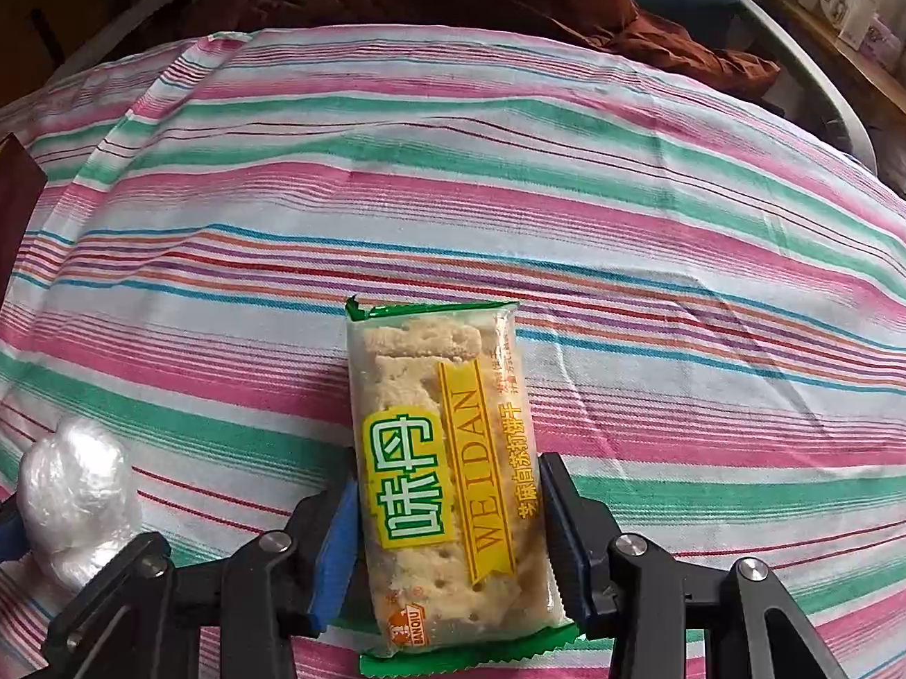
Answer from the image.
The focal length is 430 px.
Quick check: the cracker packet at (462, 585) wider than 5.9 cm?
No.

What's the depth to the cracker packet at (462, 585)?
About 9.2 cm.

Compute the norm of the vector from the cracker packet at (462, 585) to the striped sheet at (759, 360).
About 15.2 cm.

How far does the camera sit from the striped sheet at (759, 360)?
About 15.0 cm.

